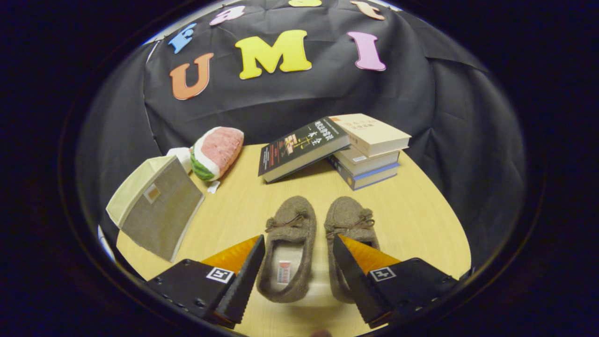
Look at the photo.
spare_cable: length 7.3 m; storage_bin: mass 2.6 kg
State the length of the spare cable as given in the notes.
7.3 m
how far away is the surface at 224,129 from the camera in this shot
Tell me briefly.
20.2 inches.
Straight-line distance, the point @ 302,148 to the point @ 215,151? Tell me briefly.
Roughly 10.9 inches in a straight line.
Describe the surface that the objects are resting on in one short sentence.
The objects are on a light wood-coloured table with a rounded edge.
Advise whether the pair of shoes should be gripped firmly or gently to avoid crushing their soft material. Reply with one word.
Gently
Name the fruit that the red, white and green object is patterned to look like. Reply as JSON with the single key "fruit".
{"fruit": "watermelon"}
